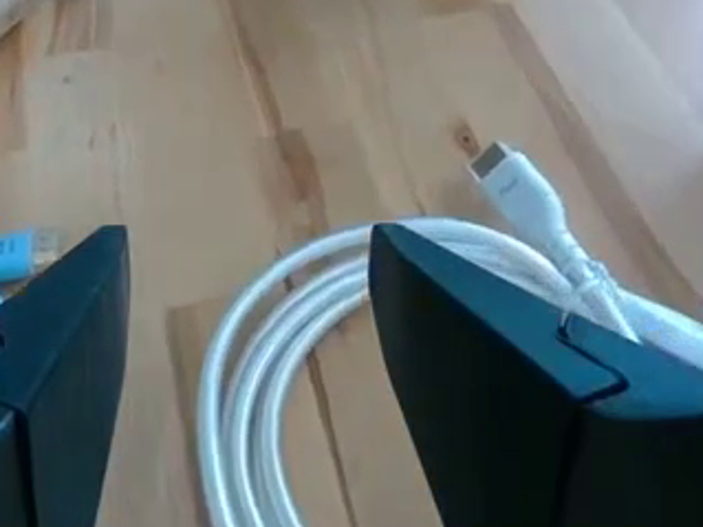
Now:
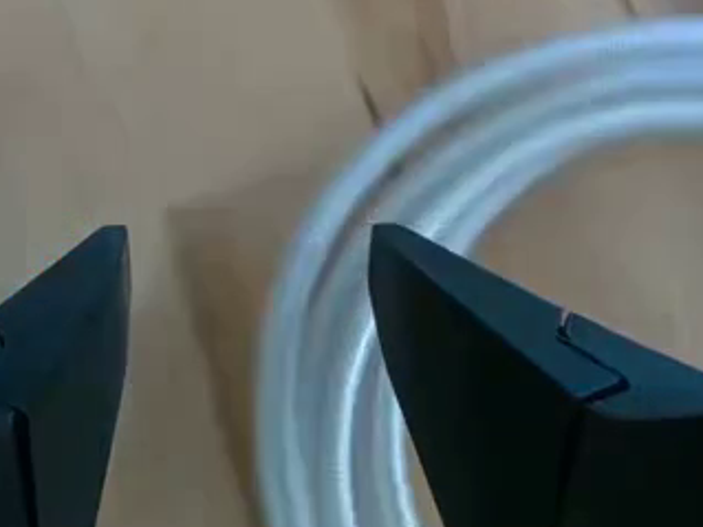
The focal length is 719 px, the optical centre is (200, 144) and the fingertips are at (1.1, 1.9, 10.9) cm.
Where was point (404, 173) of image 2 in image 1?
[291, 289]
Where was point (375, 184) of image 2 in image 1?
[276, 287]
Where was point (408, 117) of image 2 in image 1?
[296, 253]
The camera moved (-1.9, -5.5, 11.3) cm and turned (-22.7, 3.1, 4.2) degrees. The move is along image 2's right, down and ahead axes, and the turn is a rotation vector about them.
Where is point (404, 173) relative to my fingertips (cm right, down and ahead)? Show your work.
In image 1: (291, 289)
Lens distortion: small
Without the rotation = (291, 289) rotated by (22.7, -3.1, -4.2) degrees = (251, -5)
Disparity in y = -5 − 173 = -178 px
Pixels from centre = -5 − 144 = -149 px
Depth = (focal length × move down − pixels from centre × move ahead) ÷ disparity = (719 × (-5.5) − (-149) × 11.3) ÷ (-178) = (-3954.5 − (-1683.7)) ÷ (-178) = -2270.8 ÷ (-178) = 12.8 cm
Right of the camera = (x − centre x) × depth ÷ focal length = (404 − 200) × 12.8 ÷ 719 = 3.6 cm
Down from the camera = (y − centre y) × depth ÷ focal length = (173 − 144) × 12.8 ÷ 719 = 0.5 cm
From the fingertips = (right, down, depth) − fingertips = (3.6, 0.5, 12.8) − (1.1, 1.9, 10.9) = (2.5, -1.4, 1.9) cm
Between the fingers? no
